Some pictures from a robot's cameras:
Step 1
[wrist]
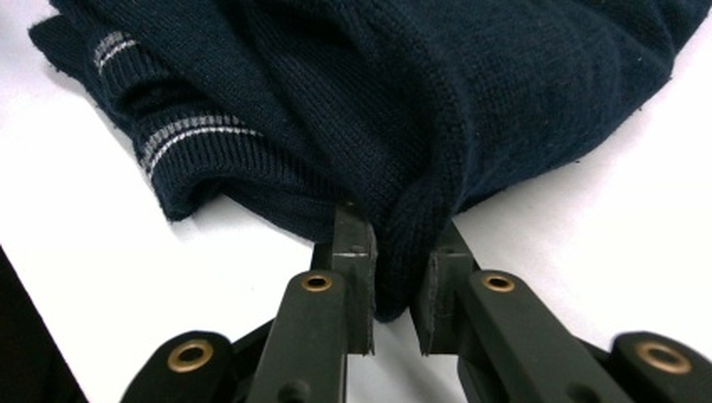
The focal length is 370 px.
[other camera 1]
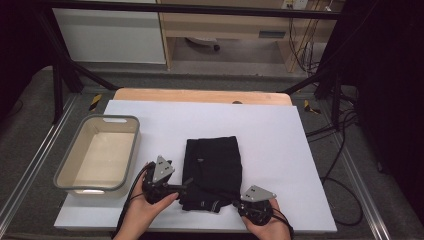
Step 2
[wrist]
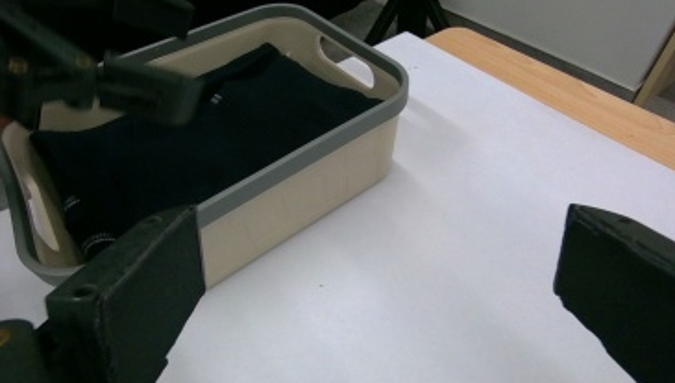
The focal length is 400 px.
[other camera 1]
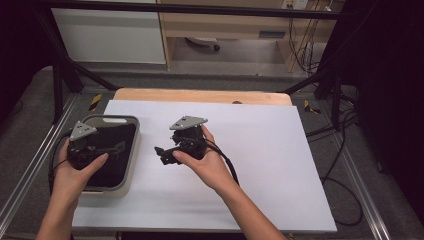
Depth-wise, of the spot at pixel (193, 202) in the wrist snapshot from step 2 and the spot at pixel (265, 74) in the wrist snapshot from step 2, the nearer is the spot at pixel (193, 202) in the wrist snapshot from step 2.
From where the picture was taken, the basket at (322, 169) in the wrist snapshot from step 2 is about 27.6cm away.
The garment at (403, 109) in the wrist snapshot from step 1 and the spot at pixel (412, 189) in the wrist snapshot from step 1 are 1.8cm apart.
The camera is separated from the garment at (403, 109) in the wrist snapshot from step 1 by 8.4cm.
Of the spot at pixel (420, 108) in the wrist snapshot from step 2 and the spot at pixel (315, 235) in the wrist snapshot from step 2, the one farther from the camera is the spot at pixel (420, 108) in the wrist snapshot from step 2.
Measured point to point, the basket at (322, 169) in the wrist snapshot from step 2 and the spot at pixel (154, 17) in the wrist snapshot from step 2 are 13.9cm apart.
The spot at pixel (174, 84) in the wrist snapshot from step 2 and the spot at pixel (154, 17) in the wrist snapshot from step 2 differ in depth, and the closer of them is the spot at pixel (174, 84) in the wrist snapshot from step 2.
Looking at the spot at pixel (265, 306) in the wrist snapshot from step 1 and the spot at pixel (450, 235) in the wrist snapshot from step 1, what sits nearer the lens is the spot at pixel (450, 235) in the wrist snapshot from step 1.
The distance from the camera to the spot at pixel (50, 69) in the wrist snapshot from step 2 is 17.1cm.
